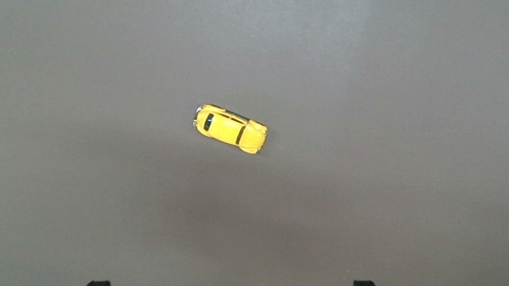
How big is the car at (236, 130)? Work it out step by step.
Physical span ≈ 10.7 cm
Edge pixels: (196, 114), (264, 142)
Apparent span = √((264 - 196)² + (142 - 114)²) = 74 px
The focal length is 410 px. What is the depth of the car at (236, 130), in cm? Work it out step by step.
Distance from the camera = focal length × physical span / apparent span = 410 × 10.7 / 74 = 59.3 cm
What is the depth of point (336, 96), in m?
0.614
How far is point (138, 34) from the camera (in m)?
0.599
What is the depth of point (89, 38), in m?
0.601
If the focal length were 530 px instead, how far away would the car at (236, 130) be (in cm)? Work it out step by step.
Distance from the camera = focal length × physical span / apparent span = 530 × 10.7 / 74 = 76.6 cm
